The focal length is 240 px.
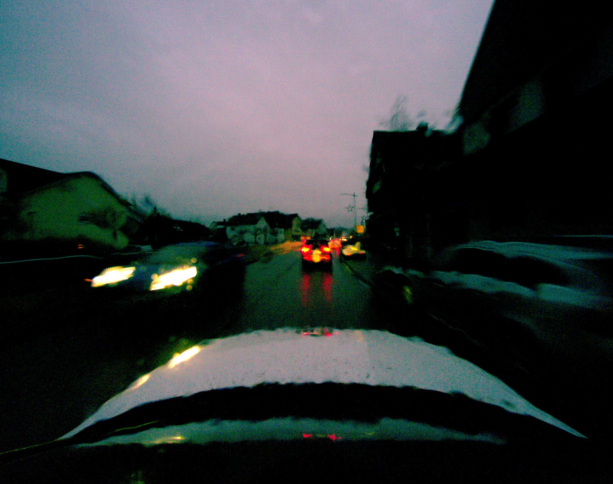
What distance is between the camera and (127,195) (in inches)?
1365

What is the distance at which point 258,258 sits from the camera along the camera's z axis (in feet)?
63.3

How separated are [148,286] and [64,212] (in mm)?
26911

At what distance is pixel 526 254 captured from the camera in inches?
90.8

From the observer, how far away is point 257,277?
9.74 meters

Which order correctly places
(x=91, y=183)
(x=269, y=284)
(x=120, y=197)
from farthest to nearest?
(x=120, y=197), (x=91, y=183), (x=269, y=284)

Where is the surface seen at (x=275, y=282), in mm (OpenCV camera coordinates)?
(-1124, 1447, 8705)

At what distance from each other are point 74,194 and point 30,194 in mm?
3380

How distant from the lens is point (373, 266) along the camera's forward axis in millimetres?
12192

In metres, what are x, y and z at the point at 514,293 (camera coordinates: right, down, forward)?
(2.02, 0.49, 2.26)

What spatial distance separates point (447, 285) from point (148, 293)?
5.50 metres

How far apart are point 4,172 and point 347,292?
30166 mm

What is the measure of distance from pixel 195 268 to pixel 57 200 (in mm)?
26999

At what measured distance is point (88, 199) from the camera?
986 inches

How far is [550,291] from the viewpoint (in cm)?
198

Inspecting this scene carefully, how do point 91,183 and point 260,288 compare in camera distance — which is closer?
point 260,288

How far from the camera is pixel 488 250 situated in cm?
290

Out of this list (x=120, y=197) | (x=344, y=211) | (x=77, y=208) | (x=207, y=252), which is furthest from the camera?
(x=344, y=211)

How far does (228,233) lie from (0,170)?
5144cm

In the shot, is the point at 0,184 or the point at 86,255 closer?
the point at 86,255

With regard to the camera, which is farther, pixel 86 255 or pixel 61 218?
pixel 61 218

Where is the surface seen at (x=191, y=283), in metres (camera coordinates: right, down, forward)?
(-2.44, 0.88, 5.07)

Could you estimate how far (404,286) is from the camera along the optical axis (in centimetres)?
513
